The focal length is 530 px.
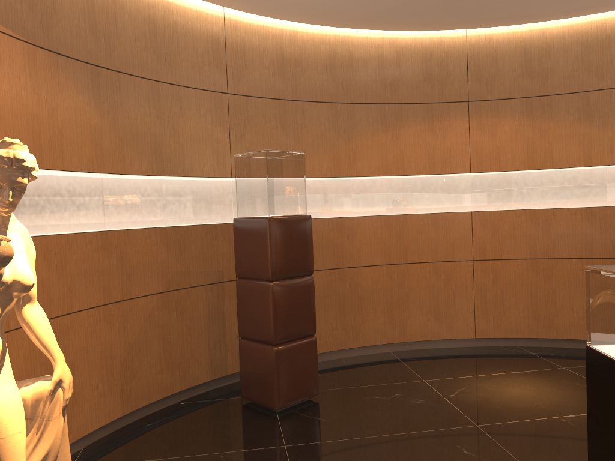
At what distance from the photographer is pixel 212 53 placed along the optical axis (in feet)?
15.1

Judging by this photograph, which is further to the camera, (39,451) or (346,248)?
(346,248)

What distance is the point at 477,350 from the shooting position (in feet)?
18.3

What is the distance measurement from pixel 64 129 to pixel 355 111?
290cm

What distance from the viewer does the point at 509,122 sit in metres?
5.51

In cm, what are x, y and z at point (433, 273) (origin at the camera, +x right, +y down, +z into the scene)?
(133, 45, 562)

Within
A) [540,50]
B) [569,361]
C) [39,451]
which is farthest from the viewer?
[540,50]

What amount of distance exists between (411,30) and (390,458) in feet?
13.4

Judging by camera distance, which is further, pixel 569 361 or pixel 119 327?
pixel 569 361

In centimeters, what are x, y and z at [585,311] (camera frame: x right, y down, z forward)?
(281, 82, 539)

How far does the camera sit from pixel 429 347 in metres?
5.70

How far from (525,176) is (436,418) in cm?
287

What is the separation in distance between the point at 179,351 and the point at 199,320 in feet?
1.00

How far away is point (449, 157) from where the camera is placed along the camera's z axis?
5582 mm

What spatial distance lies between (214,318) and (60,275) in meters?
1.55

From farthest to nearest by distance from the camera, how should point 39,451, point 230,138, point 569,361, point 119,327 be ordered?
point 569,361, point 230,138, point 119,327, point 39,451

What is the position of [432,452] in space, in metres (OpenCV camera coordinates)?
(0.77, 1.38, 3.30)

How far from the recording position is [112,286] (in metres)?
3.78

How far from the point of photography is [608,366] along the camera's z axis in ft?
7.55

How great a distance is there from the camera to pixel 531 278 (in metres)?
5.54

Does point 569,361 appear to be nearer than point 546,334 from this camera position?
Yes

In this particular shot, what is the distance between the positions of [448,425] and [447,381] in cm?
95

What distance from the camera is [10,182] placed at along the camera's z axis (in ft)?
6.10
